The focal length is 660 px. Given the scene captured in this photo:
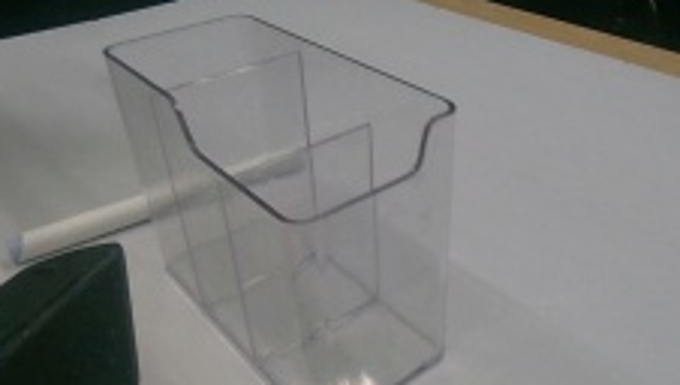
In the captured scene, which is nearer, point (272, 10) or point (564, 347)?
point (564, 347)

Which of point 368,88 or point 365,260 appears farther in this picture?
point 368,88

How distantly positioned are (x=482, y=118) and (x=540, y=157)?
0.191 feet

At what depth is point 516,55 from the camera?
503 mm

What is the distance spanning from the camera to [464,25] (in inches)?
22.38

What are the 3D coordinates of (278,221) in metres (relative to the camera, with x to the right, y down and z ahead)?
(-0.015, 0.007, 0.168)

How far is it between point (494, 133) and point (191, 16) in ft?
1.169

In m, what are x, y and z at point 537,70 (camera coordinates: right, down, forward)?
(0.145, -0.089, 0.477)

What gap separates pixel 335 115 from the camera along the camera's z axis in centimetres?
24.0

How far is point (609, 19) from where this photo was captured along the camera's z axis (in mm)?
1833

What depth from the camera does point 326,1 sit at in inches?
25.69

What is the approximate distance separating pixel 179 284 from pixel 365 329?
108mm

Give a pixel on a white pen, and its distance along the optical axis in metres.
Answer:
(79, 224), 0.316 metres

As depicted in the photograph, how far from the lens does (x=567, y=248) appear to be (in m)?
0.293

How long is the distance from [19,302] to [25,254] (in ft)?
0.846

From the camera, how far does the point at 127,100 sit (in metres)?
0.238

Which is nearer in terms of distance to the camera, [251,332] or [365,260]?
[365,260]

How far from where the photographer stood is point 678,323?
248mm
